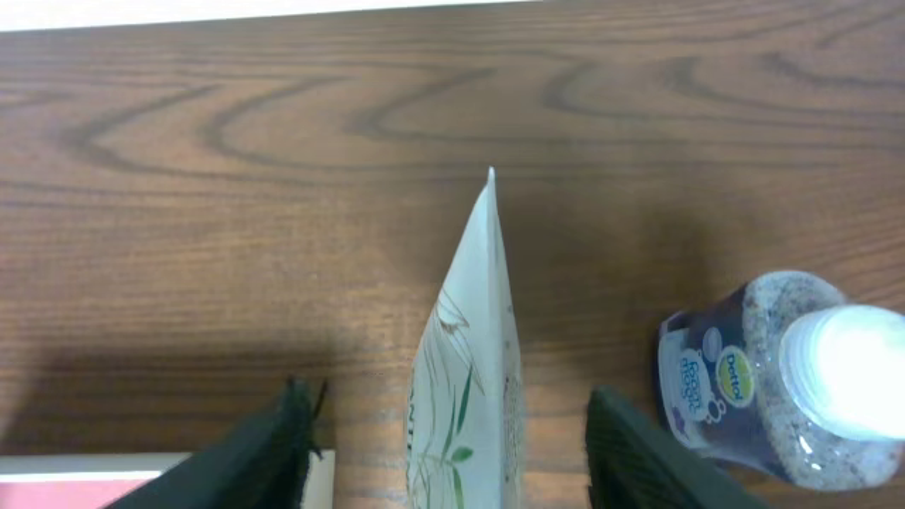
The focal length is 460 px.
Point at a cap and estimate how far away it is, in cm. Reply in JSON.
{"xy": [843, 341], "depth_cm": 14.1}
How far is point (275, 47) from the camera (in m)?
0.339
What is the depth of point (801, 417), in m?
0.154
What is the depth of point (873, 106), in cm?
32.0
